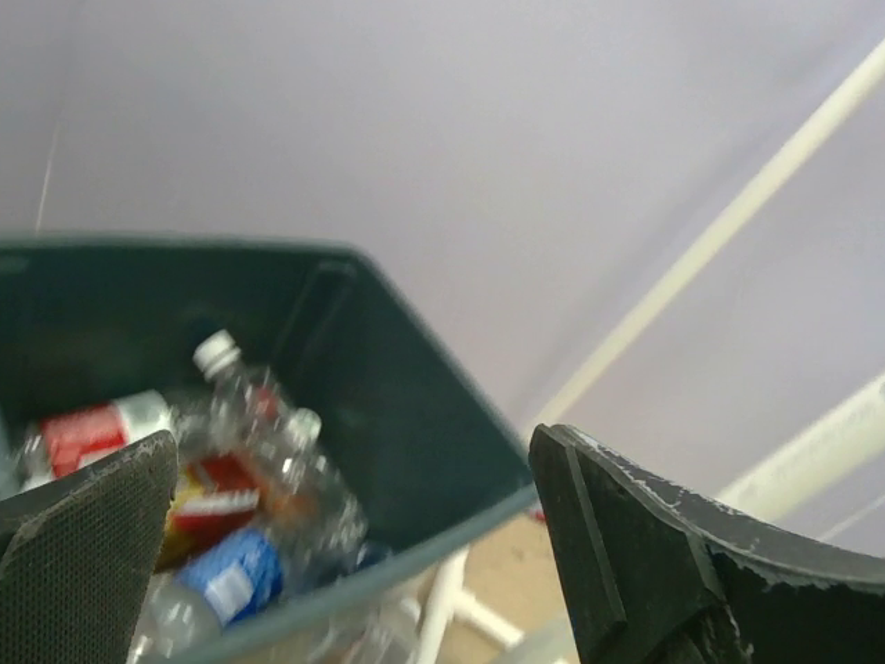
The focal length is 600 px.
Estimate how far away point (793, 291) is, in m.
0.69
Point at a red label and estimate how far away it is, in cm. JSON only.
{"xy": [85, 432], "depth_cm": 42.1}
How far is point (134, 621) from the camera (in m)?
0.12
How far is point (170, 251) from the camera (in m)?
0.41
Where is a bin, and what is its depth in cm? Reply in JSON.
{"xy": [72, 311], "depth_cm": 39.4}
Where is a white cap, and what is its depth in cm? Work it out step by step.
Position in the image: (215, 353)
Edge pixels: (198, 367), (233, 340)
Size in the image = √((233 − 198)² + (367 − 340)²) = 44 px
Actual size ≈ 3.6 cm
Depth = focal length × actual size / size in the image = 600 × 3.6 / 44 = 49.1 cm
